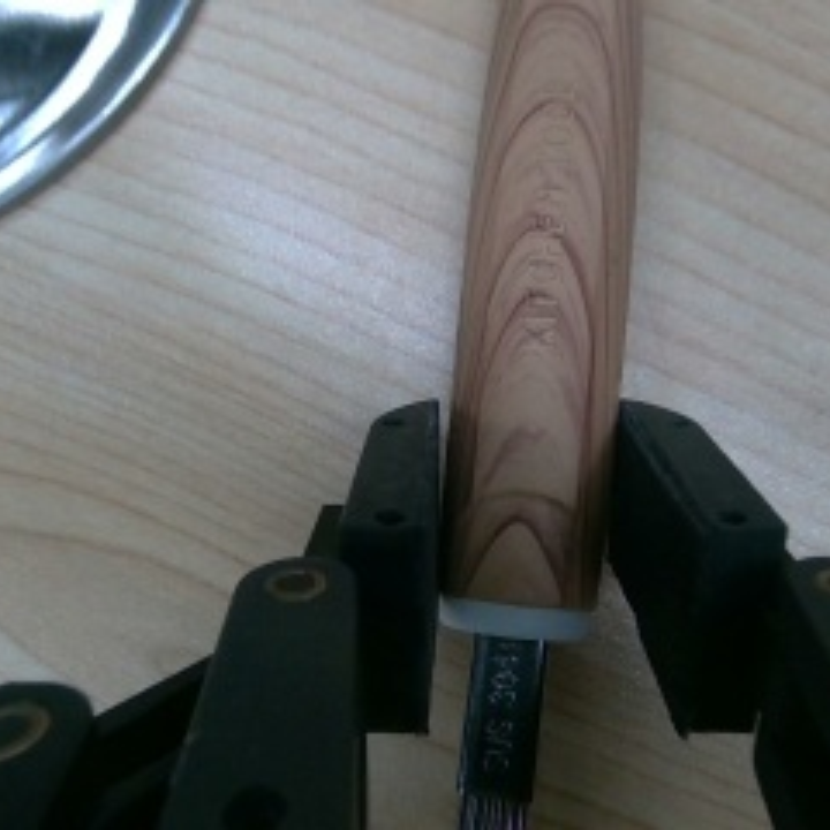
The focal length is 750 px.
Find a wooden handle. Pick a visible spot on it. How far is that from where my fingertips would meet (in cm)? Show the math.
Where the fingertips would meet: pixel (524, 472), depth ≈ 11.2 cm
Wooden handle: pixel (544, 292), depth ≈ 8.8 cm
Forward = object depth − fingertip depth = 8.8 − 11.2 = -2.4 cm
Right of the fingertips ≈ 0.0 cm
Down from the fingertips ≈ -2.3 cm
Straight-line distance = √(forward² + right² + down²) = √((-2.4)² + 0.0² + (-2.3)²) = 3.3 cm
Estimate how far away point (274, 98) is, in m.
0.120
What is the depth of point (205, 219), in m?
0.118
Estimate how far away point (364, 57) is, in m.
0.121
